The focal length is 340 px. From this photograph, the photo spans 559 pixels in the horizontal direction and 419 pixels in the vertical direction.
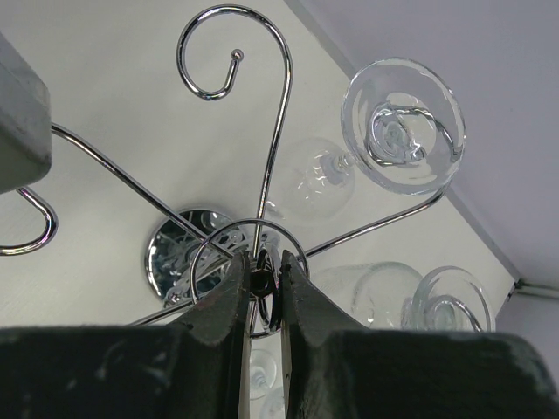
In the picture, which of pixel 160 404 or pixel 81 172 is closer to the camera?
pixel 160 404

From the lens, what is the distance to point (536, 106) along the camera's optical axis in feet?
1.475

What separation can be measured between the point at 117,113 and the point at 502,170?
1.952 ft

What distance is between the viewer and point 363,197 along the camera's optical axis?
22.60 inches

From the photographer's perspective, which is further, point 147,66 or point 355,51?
point 355,51

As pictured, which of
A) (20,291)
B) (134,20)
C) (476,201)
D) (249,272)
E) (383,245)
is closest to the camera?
(249,272)

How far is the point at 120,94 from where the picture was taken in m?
0.443

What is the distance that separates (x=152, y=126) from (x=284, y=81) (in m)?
0.210

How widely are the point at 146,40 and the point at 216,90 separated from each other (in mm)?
111

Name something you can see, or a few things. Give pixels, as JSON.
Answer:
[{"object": "wine glass", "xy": [403, 124]}]

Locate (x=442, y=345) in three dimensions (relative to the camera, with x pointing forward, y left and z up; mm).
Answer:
(33, -16, -13)

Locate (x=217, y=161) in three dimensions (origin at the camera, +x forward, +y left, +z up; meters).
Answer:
(0.486, 0.087, 0.072)

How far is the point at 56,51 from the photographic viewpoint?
0.418 metres

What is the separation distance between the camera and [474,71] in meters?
0.467

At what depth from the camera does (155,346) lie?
34mm

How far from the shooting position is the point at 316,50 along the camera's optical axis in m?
0.559

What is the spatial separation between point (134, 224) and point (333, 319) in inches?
16.28

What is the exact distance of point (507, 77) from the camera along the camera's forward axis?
1.458 ft
